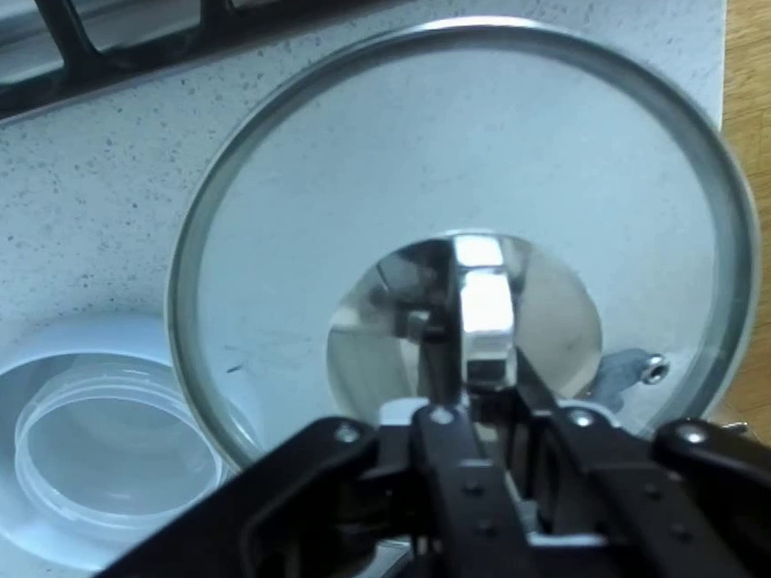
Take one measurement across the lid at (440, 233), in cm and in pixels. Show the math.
Physical span: about 17.2 cm
Edges: (174, 256), (753, 207)
Apparent span = sqrt((753 - 174)^2 + (256 - 207)^2) = 581 px
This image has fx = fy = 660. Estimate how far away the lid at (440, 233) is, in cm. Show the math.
Depth = focal length * physical span / apparent span = 660 * 17.2 / 581 = 19.5 cm
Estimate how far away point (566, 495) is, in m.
0.113
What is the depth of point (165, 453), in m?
0.431
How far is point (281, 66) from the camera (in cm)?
33.1
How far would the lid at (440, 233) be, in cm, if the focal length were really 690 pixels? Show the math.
Depth = focal length * physical span / apparent span = 690 * 17.2 / 581 = 20.4 cm
